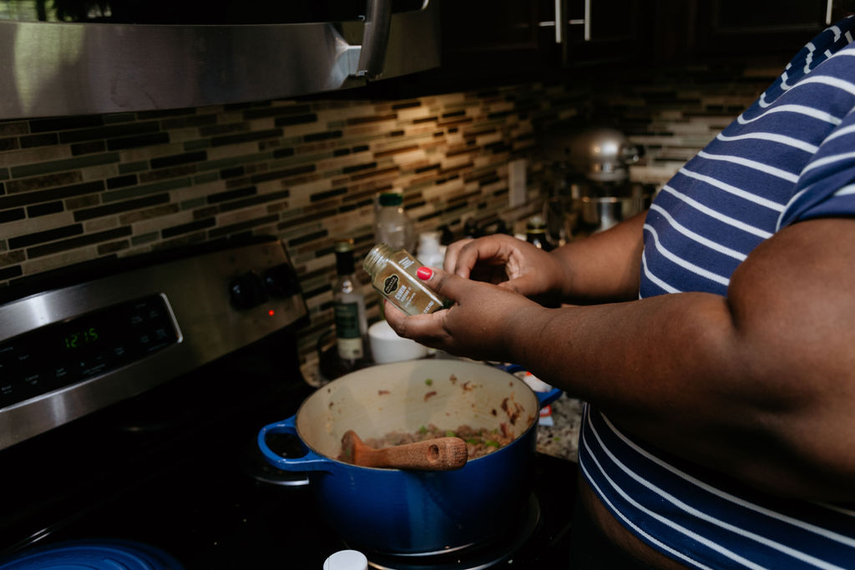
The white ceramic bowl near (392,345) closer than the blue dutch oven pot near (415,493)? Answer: No
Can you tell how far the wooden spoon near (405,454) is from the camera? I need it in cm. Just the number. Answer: 100.1
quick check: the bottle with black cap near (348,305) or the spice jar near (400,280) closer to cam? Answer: spice jar
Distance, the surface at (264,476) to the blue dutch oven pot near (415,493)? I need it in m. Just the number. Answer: 0.262
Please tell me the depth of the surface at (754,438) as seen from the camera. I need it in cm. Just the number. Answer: 77.0
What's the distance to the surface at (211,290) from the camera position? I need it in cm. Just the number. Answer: 124.2
